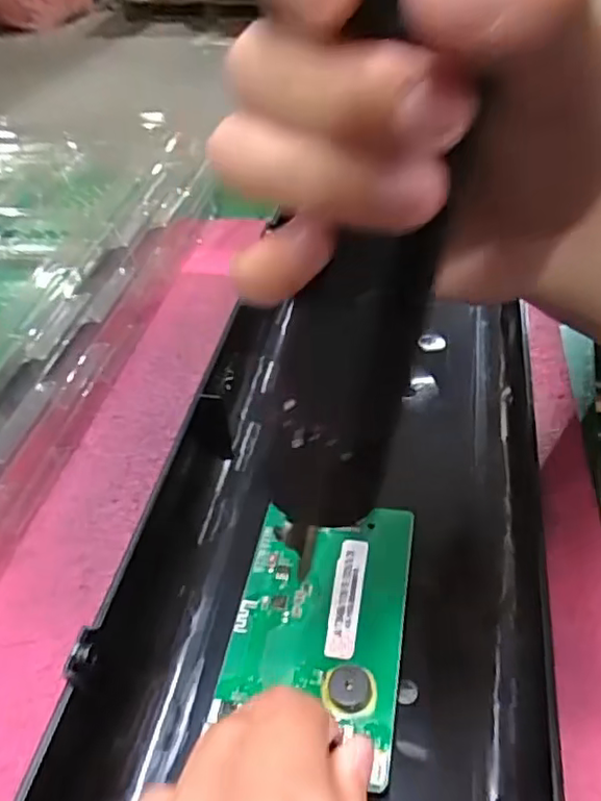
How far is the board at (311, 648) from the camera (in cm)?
23.7
